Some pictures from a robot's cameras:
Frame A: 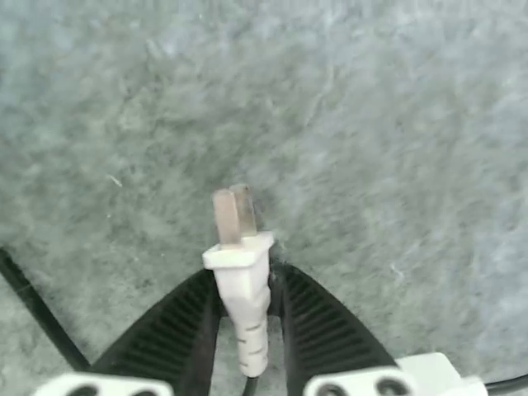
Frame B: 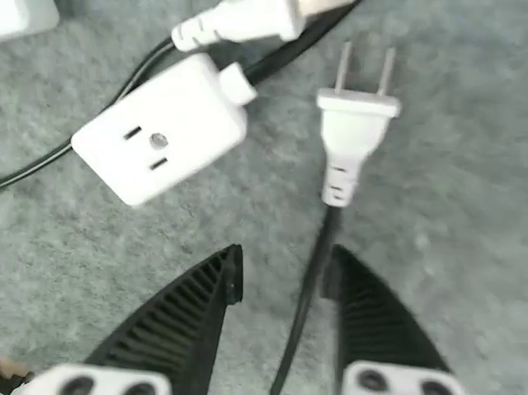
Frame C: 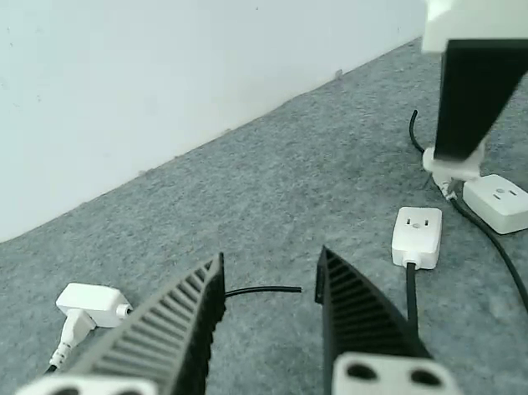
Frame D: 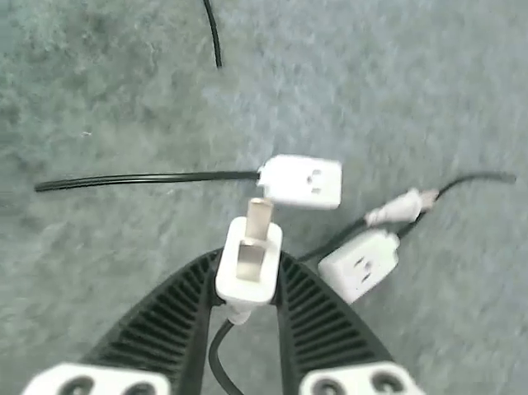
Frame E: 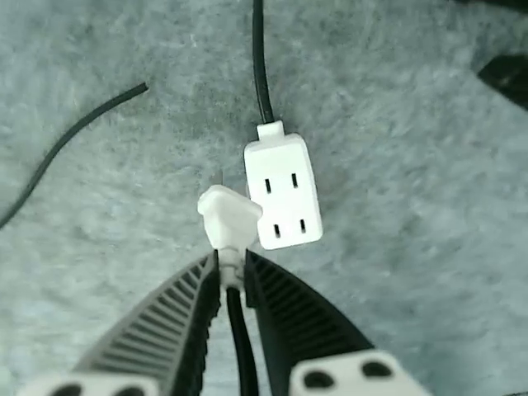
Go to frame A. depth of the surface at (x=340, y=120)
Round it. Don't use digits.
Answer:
Four inches.
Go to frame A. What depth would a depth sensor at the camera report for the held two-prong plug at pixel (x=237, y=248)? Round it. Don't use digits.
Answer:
Four inches.
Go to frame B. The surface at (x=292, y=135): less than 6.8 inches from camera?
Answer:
Yes.
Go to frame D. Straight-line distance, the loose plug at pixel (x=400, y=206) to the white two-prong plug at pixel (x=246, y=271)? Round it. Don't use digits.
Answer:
Eight inches.
